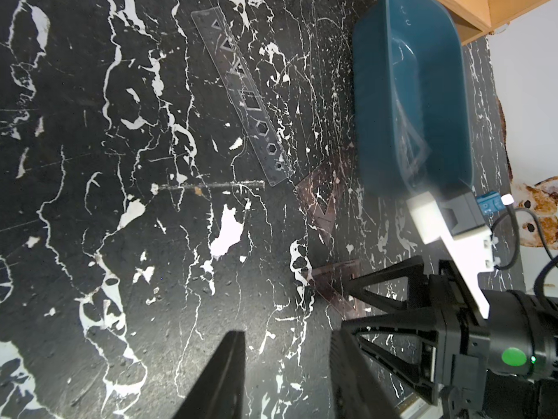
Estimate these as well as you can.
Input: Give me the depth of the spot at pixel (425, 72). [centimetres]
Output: 39.0 centimetres.
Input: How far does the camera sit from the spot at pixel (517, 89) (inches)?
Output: 22.4 inches.
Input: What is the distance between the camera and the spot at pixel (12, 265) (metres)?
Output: 0.171 metres.
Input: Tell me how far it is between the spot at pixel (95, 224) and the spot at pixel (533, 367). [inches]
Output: 13.2 inches.
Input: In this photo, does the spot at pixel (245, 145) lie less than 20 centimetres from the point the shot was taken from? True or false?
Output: False.
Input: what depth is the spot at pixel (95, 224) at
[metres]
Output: 0.192 metres.
